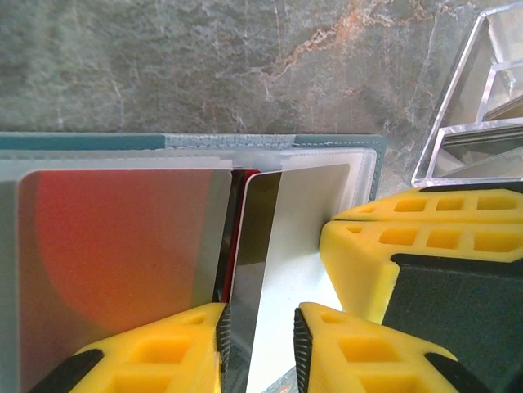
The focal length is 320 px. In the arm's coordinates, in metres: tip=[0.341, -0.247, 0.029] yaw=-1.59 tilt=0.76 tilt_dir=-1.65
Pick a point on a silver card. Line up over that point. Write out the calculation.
Silver card: at (306, 221)
Spot straight below the gripper: (243, 301)
Error right in the image ≈ 0.031 m
Error up in the image ≈ 0.015 m
Image right, in the arm's axes = (cos(yaw), sin(yaw)) = (cos(-1.59), sin(-1.59)) = (-0.019, -1.000)
Image up, in the arm's axes = (-sin(yaw), cos(yaw)) = (1.000, -0.019)
Move = error right · image right + error up · image up = 0.031 · (-0.019, -1.000) + 0.015 · (1.000, -0.019) = (0.014, -0.031) m
Goal = tip + move = (0.341, -0.247) + (0.014, -0.031) = (0.355, -0.278) m
Length of the move = √(0.014² + (-0.031)²) = 0.034 m
Lined up already (within 0.02 m)? 0.034 ≥ 0.02, so no
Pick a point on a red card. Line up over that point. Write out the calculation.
Red card: at (107, 254)
Spot straight below the gripper: (243, 301)
Error right in the image ≈ -0.032 m
Error up in the image ≈ 0.034 m
Image right, in the arm's axes = (cos(yaw), sin(yaw)) = (cos(-1.59), sin(-1.59)) = (-0.019, -1.000)
Image up, in the arm's axes = (-sin(yaw), cos(yaw)) = (1.000, -0.019)
Move = error right · image right + error up · image up = -0.032 · (-0.019, -1.000) + 0.034 · (1.000, -0.019) = (0.035, 0.031) m
Goal = tip + move = (0.341, -0.247) + (0.035, 0.031) = (0.376, -0.216) m
Length of the move = √(0.035² + 0.031²) = 0.047 m
Lined up already (within 0.02 m)? 0.047 ≥ 0.02, so no
